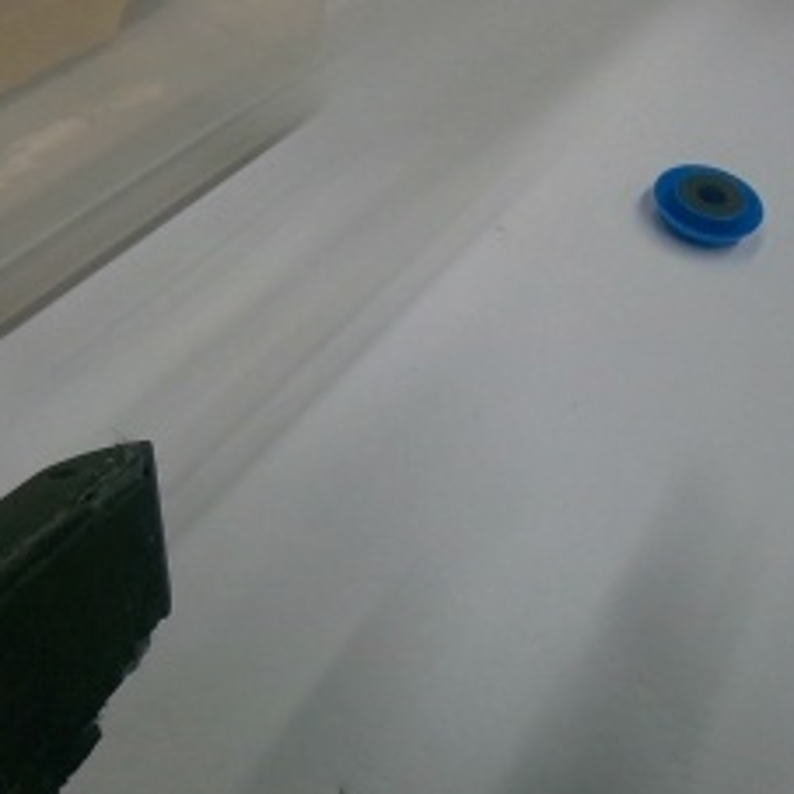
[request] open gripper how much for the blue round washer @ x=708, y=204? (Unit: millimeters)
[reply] 28 millimeters
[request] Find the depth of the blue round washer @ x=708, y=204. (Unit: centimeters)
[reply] 20.5 centimeters
